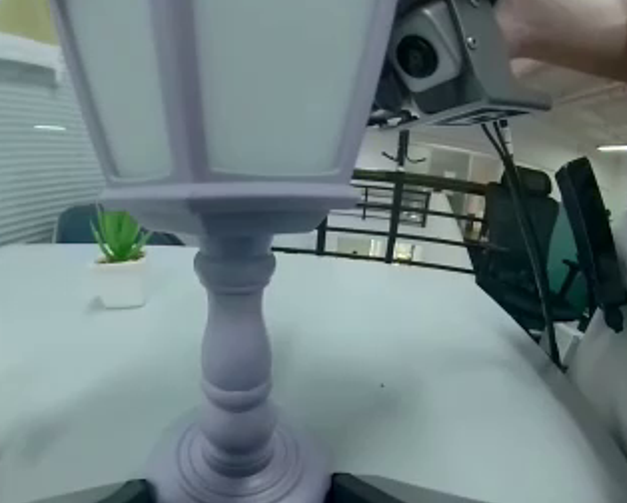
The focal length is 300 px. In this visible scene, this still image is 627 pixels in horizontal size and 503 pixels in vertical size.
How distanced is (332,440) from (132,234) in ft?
0.798

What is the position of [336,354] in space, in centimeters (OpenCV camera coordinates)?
(1.8, 7.3, 21.0)

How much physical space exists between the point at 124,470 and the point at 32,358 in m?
0.139

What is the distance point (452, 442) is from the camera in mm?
136

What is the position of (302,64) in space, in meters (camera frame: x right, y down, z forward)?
(-0.001, -0.028, 0.044)

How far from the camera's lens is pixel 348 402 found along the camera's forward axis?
6.26 inches

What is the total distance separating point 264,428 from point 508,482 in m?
0.127

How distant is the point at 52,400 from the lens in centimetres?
11.6

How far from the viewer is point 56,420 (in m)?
0.103

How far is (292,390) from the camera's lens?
163 mm

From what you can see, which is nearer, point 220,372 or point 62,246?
point 220,372

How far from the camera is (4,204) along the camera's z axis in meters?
0.559

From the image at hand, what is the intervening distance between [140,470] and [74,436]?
4.4 cm

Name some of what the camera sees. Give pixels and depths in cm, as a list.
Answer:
- lilac lantern-shaped lamp (238,114): 4.3 cm

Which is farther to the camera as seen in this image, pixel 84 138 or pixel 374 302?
pixel 84 138

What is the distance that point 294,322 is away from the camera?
0.256 m

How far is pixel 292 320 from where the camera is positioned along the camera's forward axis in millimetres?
258

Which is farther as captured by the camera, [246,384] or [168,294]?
[168,294]
